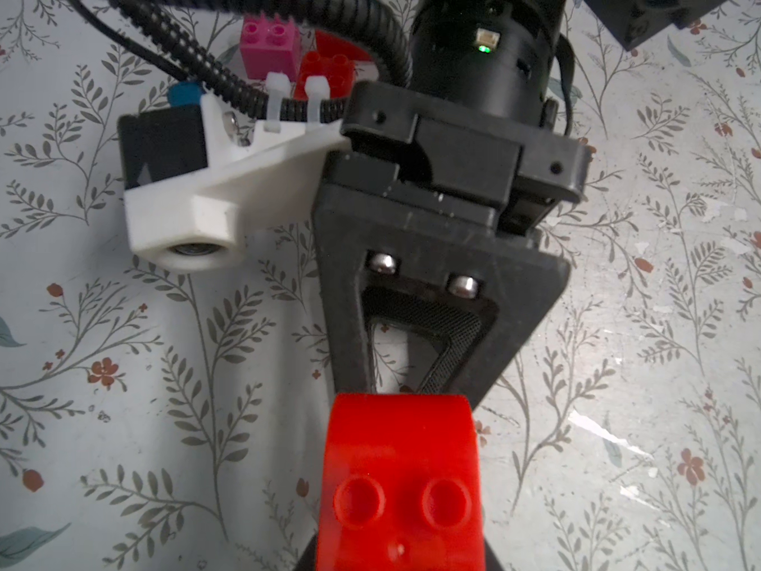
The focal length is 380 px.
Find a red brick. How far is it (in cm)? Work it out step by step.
Location: (398, 525)
Edges: (319, 526), (483, 529)
Size in pixels = √((483 - 319)² + (529 - 526)²) = 164 px
Physical size ≈ 3.1 cm
Depth = focal length × physical size / size in pixels = 380 × 3.1 / 164 = 7.2 cm
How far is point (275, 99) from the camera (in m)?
0.134
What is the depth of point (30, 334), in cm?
17.9
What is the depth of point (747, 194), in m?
0.235
